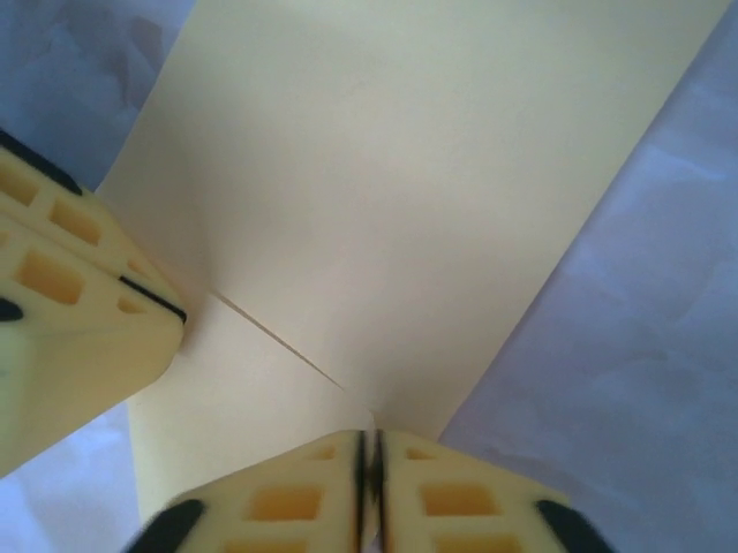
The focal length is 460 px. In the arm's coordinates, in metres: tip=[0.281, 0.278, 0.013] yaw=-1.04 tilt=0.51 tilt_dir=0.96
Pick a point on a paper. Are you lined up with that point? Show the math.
Paper: pixel (390, 166)
Spot straight below the gripper: (376, 446)
Error right in the picture ~ 0.004 m
Error up in the picture ~ 0.059 m
Picture right, in the arm's axes = (cos(yaw), sin(yaw)) = (cos(-1.04), sin(-1.04)) = (0.506, -0.862)
Picture up, in the arm's axes = (-sin(yaw), cos(yaw)) = (0.862, 0.506)
Move = error right * picture right + error up * picture up = 0.004 * (0.506, -0.862) + 0.059 * (0.862, 0.506) = (0.053, 0.026) m
New position = tip + move = (0.281, 0.278) + (0.053, 0.026) = (0.334, 0.304) m
Length of the move = sqrt(0.053**2 + 0.026**2) = 0.059 m
Lined up (within 0.02 m)? 0.059 >= 0.02, so no
